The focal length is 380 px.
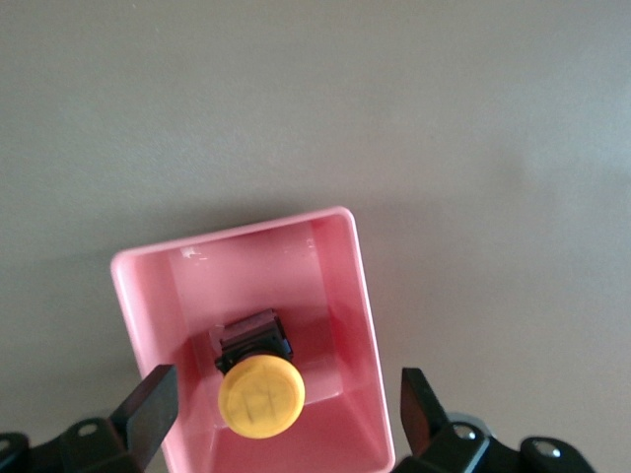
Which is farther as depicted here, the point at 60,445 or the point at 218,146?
the point at 218,146

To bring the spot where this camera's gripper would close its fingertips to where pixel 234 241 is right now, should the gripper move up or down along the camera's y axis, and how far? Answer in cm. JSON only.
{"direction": "up", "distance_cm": 5.7}

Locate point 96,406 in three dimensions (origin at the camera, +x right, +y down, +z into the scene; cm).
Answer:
(-13.8, 10.5, 23.5)

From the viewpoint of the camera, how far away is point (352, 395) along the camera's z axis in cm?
25.0

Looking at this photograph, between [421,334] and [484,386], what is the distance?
7.1 centimetres

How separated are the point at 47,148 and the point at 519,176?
11.96 inches

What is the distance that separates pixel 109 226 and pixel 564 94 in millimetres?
320

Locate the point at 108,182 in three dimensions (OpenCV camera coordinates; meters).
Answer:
(-0.122, -0.032, 0.222)

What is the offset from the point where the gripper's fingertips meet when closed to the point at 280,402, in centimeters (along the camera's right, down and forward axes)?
(-0.6, 1.5, 0.9)

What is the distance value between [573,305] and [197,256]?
284mm

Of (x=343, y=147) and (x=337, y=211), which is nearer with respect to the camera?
(x=337, y=211)

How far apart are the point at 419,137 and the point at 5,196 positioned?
0.824 ft

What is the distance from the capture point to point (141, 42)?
0.22 m

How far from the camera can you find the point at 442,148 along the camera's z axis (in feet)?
0.85

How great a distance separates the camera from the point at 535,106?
269 millimetres

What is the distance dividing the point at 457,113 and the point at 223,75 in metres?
0.16

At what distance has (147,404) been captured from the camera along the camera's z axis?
12.2cm

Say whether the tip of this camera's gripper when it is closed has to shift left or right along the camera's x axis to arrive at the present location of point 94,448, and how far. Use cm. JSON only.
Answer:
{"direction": "left", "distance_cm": 4.5}

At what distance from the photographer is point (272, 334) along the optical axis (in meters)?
0.21

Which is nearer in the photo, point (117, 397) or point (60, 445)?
point (60, 445)

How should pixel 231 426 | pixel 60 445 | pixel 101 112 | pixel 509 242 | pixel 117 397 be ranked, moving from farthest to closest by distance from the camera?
pixel 509 242, pixel 117 397, pixel 101 112, pixel 231 426, pixel 60 445

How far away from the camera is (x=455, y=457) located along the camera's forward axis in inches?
3.69

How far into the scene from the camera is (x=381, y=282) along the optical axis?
26.2 cm

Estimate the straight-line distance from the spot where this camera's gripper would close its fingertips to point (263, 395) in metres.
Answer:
0.02

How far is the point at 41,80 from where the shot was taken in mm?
209

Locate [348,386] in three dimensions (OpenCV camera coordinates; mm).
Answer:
(20, 99, 254)

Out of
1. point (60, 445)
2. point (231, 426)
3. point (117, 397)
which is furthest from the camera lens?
point (117, 397)
